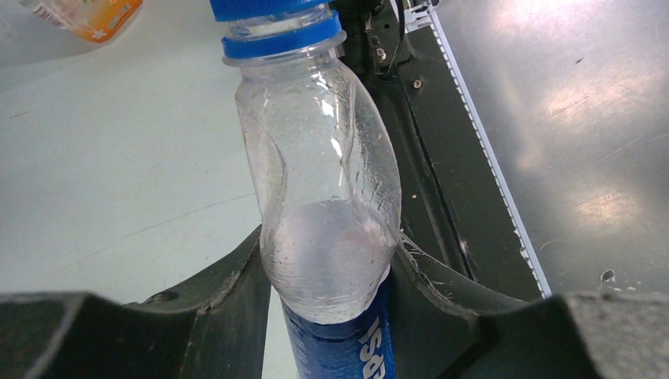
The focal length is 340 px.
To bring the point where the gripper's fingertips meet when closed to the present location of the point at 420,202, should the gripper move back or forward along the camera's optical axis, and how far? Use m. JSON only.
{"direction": "forward", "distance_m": 0.208}

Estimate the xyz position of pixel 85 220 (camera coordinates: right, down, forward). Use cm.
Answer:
(-28.3, 3.4, 37.8)

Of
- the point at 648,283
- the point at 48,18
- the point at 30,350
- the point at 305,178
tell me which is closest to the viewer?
the point at 30,350

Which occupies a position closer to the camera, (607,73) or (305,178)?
(305,178)

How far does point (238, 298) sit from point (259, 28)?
6.3 centimetres

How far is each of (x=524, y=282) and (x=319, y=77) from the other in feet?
1.101

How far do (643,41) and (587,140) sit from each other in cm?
14.1

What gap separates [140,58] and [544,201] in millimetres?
499

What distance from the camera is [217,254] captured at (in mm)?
361

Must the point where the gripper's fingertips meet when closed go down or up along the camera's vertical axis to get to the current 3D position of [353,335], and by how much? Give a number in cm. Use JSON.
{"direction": "down", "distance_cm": 2.8}

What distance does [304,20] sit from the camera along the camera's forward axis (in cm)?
7.5

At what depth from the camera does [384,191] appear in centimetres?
10.3

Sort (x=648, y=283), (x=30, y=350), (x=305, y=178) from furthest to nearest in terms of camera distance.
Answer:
1. (x=648, y=283)
2. (x=305, y=178)
3. (x=30, y=350)

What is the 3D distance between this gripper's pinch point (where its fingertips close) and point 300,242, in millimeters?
57

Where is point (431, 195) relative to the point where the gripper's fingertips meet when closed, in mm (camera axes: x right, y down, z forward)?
(102, -12, 209)

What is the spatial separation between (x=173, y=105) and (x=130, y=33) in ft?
0.402

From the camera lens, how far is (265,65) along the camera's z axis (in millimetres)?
78

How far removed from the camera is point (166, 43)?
42.3 centimetres

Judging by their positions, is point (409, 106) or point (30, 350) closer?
point (30, 350)

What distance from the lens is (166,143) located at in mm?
393

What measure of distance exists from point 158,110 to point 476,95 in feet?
1.221

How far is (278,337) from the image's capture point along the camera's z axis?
339 mm

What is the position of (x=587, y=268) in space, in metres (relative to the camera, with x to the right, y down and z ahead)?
(0.248, 0.077, 0.333)

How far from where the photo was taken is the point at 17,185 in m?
0.393

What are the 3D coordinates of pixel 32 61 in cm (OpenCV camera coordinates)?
(-38.8, -16.4, 42.9)

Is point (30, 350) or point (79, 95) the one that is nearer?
point (30, 350)

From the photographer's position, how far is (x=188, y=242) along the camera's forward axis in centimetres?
36.6
